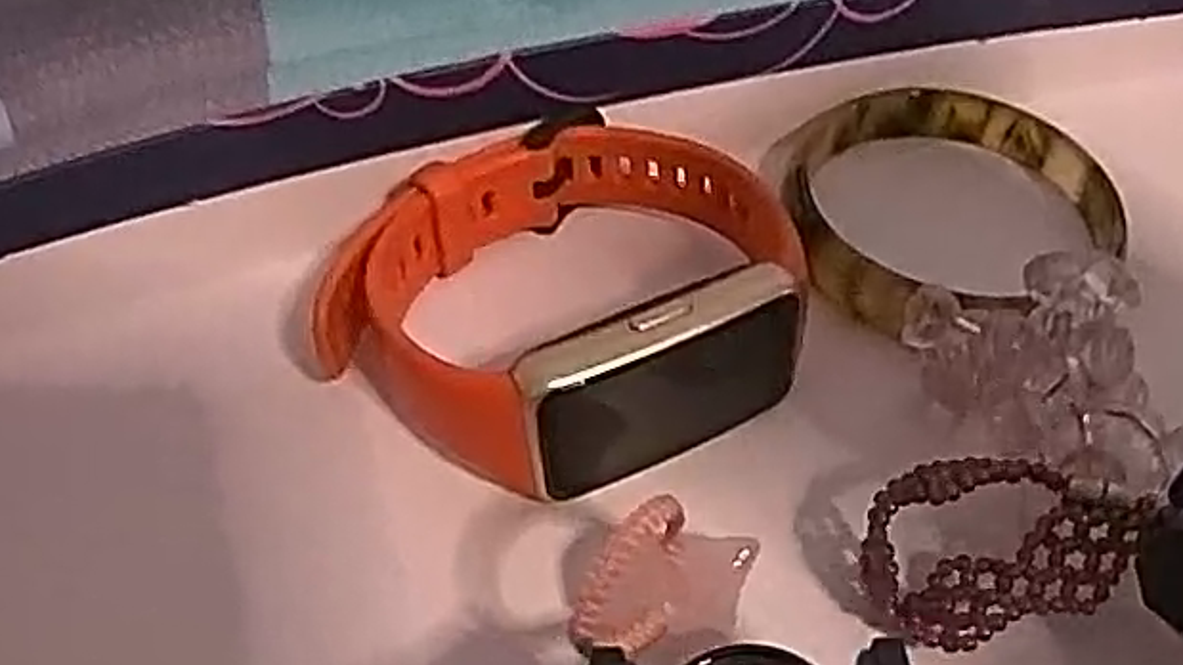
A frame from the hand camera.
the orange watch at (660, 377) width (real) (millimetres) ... 67
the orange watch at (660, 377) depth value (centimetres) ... 15.6
